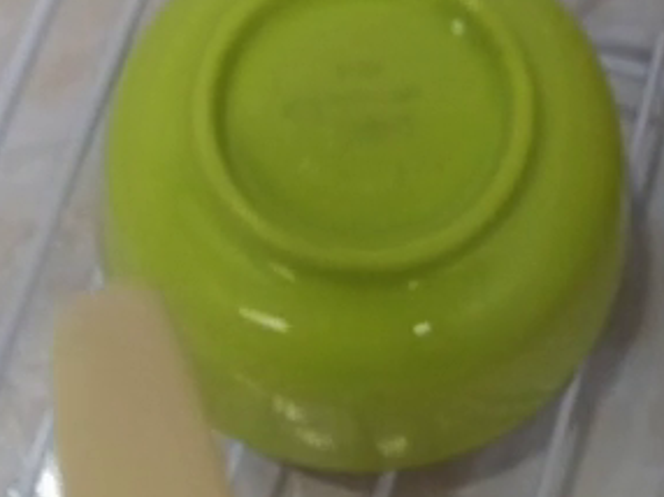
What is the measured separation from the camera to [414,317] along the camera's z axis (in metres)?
0.200

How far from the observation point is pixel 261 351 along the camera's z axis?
0.671ft

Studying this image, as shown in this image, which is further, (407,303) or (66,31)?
(66,31)

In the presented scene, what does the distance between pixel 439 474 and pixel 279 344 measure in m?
0.075

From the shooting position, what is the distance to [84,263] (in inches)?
10.89

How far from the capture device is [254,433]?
22.6cm

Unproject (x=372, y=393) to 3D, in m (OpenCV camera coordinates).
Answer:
(0.007, 0.025, 0.207)

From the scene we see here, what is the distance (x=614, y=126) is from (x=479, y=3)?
0.112 ft

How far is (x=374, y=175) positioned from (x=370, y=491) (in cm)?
8.8

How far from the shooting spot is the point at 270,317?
20.1 centimetres

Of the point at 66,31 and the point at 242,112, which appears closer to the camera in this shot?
the point at 242,112

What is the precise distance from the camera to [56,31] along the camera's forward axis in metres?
0.295

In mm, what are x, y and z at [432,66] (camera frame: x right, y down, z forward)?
(18, -32, 206)

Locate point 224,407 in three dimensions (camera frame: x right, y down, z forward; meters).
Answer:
(-0.020, 0.030, 0.222)

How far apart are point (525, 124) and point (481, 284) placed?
28 millimetres

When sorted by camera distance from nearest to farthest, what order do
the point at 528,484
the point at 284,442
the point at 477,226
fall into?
the point at 477,226, the point at 284,442, the point at 528,484

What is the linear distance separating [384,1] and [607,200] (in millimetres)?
53

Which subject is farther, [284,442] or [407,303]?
[284,442]

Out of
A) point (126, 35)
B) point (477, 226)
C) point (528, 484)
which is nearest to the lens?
point (477, 226)

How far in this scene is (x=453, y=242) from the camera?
19.5cm

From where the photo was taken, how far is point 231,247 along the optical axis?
199 mm

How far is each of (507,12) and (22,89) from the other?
0.444 feet

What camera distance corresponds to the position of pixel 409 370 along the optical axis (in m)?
0.204
